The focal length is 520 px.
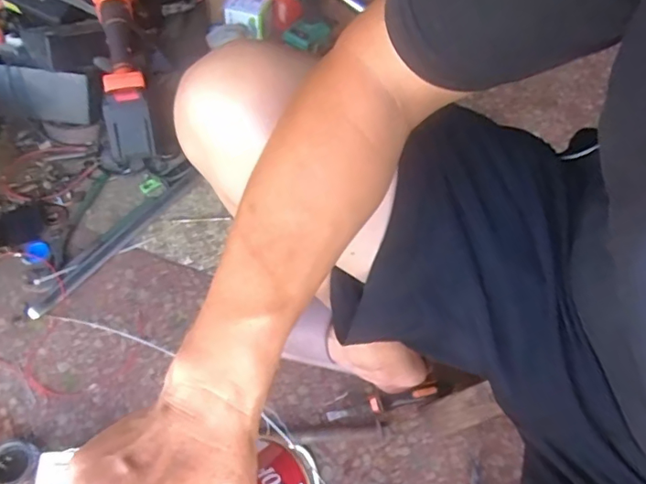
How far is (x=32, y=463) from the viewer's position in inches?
23.22

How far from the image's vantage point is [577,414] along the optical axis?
1.210 ft

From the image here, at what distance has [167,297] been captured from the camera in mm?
753

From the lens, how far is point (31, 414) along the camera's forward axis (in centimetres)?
63.9

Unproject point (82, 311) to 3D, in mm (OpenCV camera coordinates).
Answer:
(-354, 102, 724)

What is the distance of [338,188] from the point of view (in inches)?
11.83

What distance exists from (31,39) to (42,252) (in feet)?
1.149

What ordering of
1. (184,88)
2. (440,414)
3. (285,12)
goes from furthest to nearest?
(285,12), (440,414), (184,88)

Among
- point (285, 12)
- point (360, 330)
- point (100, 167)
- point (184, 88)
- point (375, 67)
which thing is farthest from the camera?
point (285, 12)

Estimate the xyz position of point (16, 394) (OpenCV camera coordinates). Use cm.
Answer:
(-41.3, 20.6, 64.8)

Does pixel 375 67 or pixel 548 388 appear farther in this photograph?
pixel 548 388

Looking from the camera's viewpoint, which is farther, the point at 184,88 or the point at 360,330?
the point at 360,330

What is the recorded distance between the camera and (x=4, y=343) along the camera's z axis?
0.688 m

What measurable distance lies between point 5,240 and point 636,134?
81.6cm

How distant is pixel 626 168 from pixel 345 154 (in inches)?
5.38

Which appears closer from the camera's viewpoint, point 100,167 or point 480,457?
point 480,457

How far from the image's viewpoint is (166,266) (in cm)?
77.7

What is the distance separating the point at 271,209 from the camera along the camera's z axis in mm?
295

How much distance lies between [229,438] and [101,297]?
0.563m

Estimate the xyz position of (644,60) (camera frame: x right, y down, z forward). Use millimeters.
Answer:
(134, -76, 243)

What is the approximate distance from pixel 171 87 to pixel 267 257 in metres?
0.810

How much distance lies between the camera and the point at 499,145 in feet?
1.311

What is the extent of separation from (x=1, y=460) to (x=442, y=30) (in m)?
0.662
